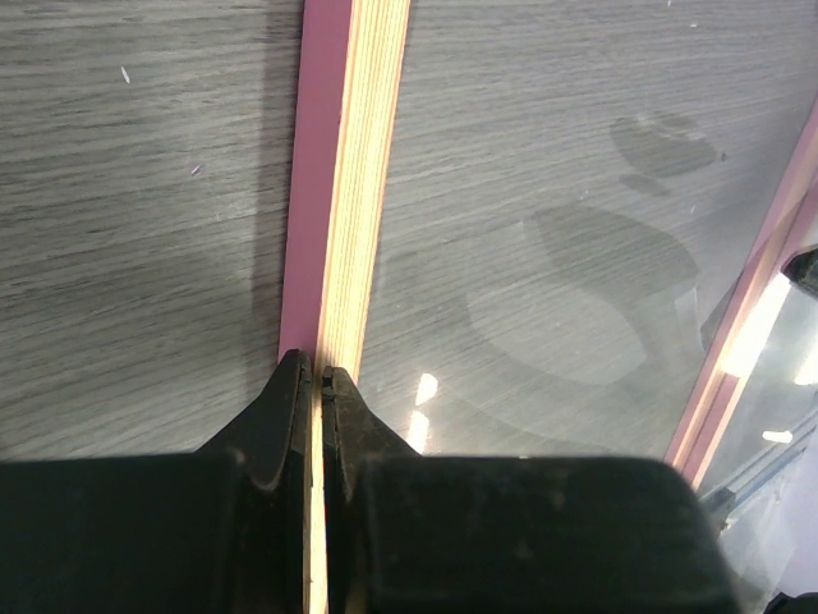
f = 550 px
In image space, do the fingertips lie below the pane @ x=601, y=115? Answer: Yes.
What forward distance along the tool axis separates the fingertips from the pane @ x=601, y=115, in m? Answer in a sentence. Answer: Along where the gripper points, the separation between its tips and the pane @ x=601, y=115 is 0.102 meters.
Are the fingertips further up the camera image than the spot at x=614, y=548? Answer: Yes.
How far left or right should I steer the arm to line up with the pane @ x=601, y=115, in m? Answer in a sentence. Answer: The lateral shift required before the jaws line up with the pane @ x=601, y=115 is 0.103 meters to the right.
